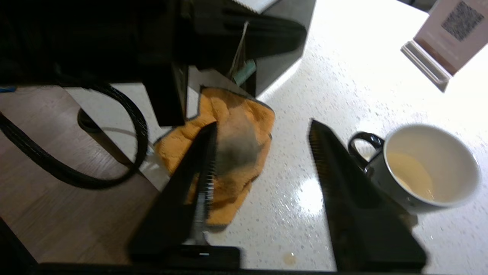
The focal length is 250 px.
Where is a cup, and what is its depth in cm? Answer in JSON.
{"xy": [422, 167], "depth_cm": 29.5}
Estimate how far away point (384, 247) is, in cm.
6.5
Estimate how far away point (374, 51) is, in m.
0.45
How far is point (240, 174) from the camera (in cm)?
31.0
